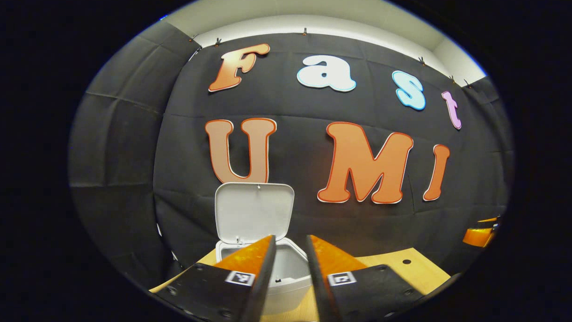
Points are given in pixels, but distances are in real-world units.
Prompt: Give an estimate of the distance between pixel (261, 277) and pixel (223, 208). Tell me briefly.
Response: Roughly 31.3 cm in a straight line.

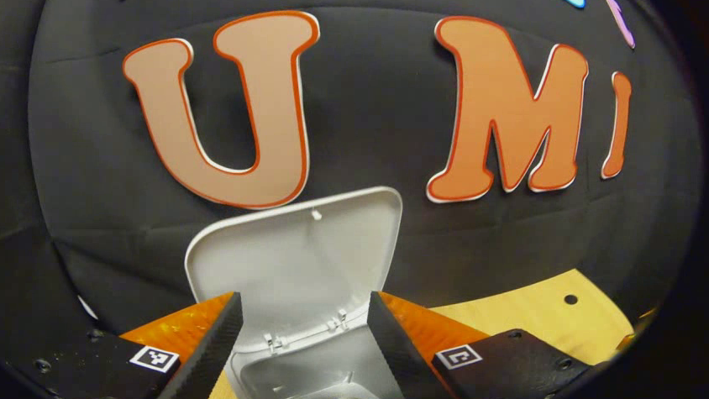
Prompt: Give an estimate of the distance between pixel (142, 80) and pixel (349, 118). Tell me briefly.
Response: Roughly 34.5 cm in a straight line.

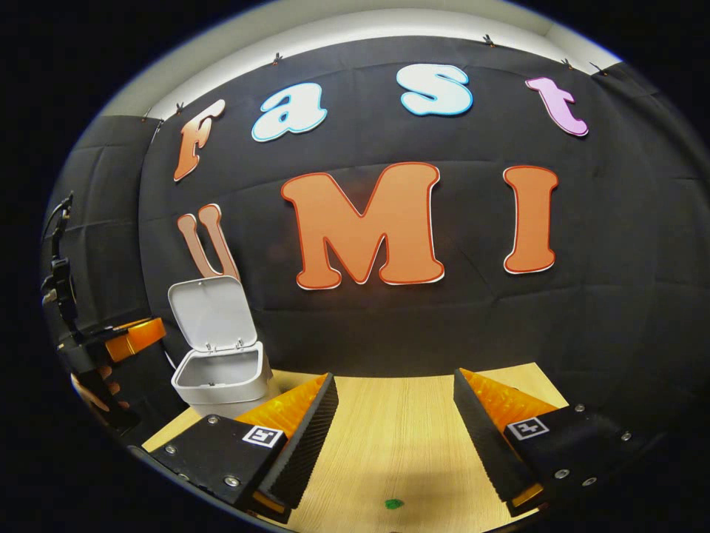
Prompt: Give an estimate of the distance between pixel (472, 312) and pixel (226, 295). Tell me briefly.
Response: Roughly 57.9 cm in a straight line.

